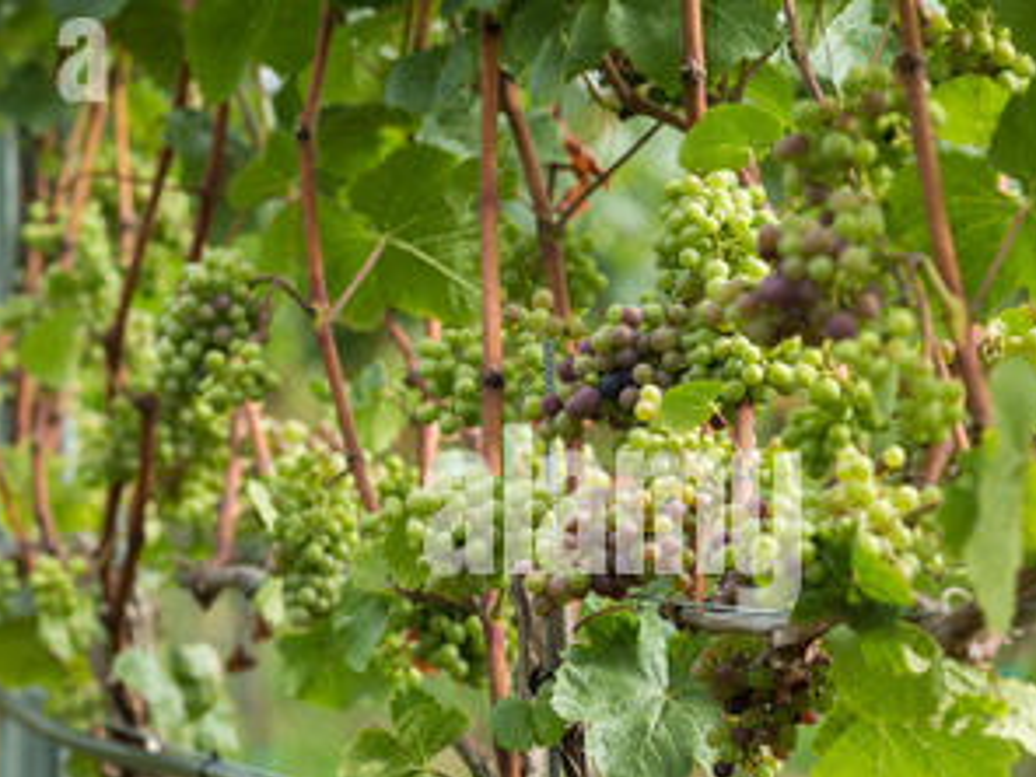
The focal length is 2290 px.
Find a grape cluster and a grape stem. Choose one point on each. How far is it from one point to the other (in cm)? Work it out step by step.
Grape cluster: at (831, 215), depth ≈ 105.4 cm
Grape stem: at (498, 407), depth ≈ 131.3 cm
Offset in the image plane ≈ 18.0 cm
Depth offset = 131.3 - 105.4 = 25.9 cm
Straight-line distance = sqrt(offset in the image plane^2 + depth offset^2) = sqrt(18.0^2 + 25.9^2) = 31.5 cm
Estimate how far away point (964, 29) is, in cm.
118.0
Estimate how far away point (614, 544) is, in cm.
113.7
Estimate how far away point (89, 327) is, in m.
1.87
